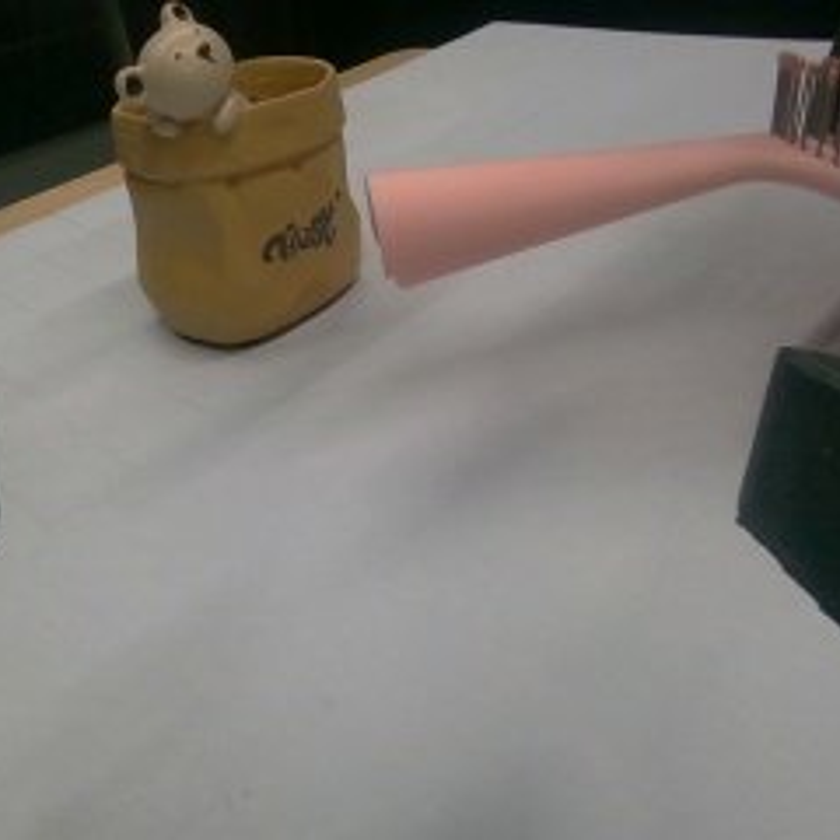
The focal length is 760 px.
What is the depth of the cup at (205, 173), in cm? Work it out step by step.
Actual size: about 7.5 cm
Edge pixels: (126, 184), (345, 155)
Apparent size = sqrt((345 - 126)^2 + (184 - 155)^2) = 221 px
Distance = focal length * actual size / apparent size = 760 * 7.5 / 221 = 25.8 cm
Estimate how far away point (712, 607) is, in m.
0.16
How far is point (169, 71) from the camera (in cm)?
21.1
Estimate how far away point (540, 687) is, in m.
0.15
